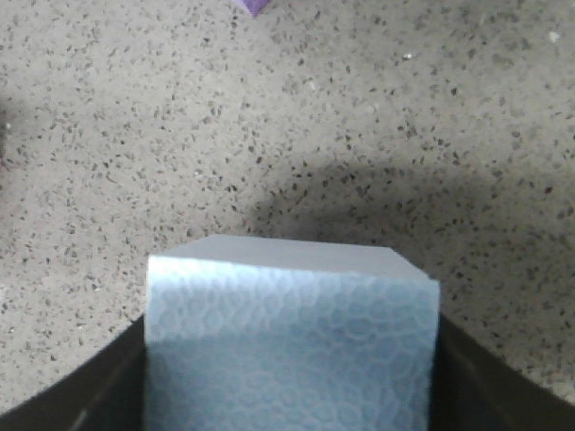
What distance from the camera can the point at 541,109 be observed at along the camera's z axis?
15.8 cm

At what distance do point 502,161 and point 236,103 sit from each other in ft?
0.319

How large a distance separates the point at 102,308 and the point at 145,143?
6.8 cm

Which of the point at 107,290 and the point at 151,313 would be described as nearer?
the point at 151,313

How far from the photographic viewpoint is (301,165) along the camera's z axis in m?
0.172

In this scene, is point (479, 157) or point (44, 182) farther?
point (44, 182)

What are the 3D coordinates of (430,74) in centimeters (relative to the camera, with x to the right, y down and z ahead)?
(5.0, -4.9, 16.4)

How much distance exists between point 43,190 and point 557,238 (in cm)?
19.3

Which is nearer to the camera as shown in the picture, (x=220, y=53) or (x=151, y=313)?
(x=151, y=313)

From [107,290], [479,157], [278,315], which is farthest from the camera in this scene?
[107,290]

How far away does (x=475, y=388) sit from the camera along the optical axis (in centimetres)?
7.8

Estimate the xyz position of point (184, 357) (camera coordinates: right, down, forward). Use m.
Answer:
(-0.020, 0.028, 0.091)

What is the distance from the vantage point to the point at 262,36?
6.80 inches

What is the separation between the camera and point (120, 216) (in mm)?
184

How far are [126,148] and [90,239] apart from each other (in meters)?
0.039

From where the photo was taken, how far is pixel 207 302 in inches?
3.56

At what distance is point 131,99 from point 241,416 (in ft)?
0.441

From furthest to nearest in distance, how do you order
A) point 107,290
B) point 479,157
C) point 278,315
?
point 107,290, point 479,157, point 278,315

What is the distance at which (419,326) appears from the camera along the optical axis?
89 millimetres

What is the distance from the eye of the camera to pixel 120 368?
83 mm

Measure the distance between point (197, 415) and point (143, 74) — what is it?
0.135 meters

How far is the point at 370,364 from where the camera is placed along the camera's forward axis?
0.293ft

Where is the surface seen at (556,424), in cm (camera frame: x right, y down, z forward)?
(3.8, 3.0, 6.7)
